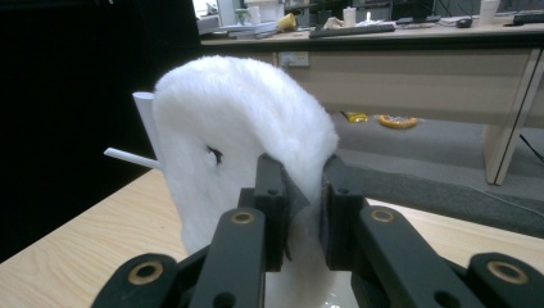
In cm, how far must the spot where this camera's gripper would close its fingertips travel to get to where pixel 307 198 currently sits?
2.5

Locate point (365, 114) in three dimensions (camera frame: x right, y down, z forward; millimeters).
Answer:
(732, -306, 2183)

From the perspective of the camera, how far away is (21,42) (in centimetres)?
84.4

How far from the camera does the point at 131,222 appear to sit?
490 mm

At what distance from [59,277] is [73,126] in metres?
0.757

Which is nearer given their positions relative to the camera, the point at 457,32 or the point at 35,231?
the point at 35,231

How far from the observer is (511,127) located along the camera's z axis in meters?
1.208

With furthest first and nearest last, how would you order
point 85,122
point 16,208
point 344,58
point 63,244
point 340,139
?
1. point 340,139
2. point 344,58
3. point 85,122
4. point 16,208
5. point 63,244

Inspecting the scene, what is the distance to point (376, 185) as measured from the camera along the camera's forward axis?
1465mm

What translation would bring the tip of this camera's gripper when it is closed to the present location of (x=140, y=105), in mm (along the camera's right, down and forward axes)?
(-119, -47, 121)

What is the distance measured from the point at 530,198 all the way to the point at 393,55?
0.890 m

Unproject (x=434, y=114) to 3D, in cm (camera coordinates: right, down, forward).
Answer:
(76.6, -18.4, 130.6)

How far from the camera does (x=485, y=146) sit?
1549mm

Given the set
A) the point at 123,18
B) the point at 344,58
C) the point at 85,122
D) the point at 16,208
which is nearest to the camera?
the point at 16,208

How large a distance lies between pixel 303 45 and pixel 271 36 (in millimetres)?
300

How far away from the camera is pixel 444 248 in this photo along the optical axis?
369mm

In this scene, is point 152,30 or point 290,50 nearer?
point 152,30

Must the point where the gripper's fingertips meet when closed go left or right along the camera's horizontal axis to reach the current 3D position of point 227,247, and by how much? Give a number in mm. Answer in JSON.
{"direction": "left", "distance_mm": 18}

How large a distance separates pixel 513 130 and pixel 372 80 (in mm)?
637

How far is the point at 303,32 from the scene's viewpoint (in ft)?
5.351

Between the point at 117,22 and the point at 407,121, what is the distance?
5.994 feet

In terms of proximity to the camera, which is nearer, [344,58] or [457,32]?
[457,32]

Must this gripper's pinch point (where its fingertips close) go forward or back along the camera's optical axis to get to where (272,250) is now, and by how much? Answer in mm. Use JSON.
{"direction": "back", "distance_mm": 35}

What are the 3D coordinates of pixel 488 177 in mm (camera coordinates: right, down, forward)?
(1077, 119, 1375)

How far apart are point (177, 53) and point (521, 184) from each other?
176.6cm

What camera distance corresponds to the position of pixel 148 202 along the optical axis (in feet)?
1.760

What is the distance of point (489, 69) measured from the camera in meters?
1.133
